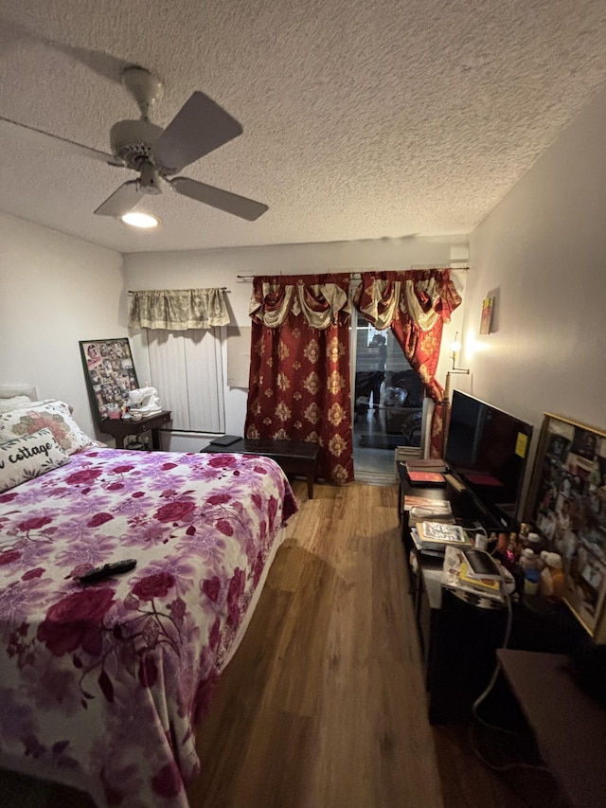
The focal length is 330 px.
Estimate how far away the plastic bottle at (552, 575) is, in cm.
120.6
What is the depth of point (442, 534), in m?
1.65
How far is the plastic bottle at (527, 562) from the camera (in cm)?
125.7
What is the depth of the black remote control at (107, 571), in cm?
113.1
